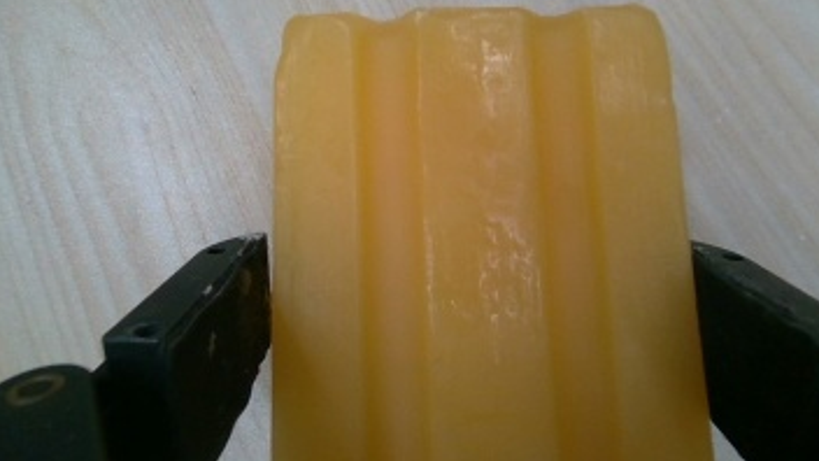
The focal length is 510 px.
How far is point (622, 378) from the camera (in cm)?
7.4
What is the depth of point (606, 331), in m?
0.076
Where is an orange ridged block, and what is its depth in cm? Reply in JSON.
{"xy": [487, 352], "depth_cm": 7.4}
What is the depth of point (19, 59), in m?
0.122
